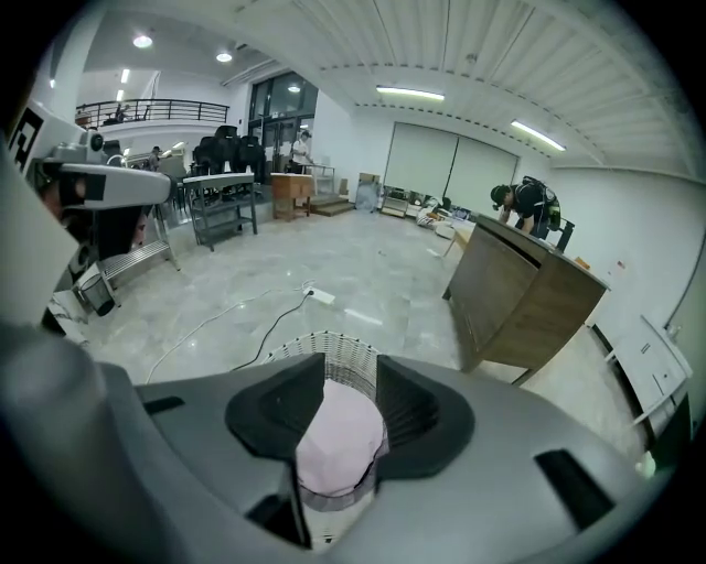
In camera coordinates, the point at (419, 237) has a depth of 292 centimetres.
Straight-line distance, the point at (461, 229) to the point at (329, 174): 418 centimetres.
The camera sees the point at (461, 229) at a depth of 191 centimetres.
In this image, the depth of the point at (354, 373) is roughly 49 centimetres.
